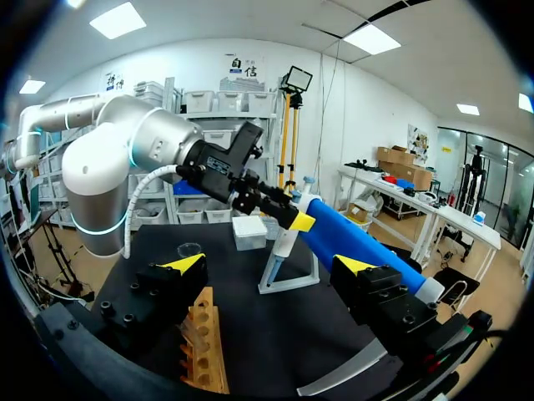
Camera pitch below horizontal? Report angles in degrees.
21

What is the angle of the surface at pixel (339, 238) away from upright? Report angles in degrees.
19

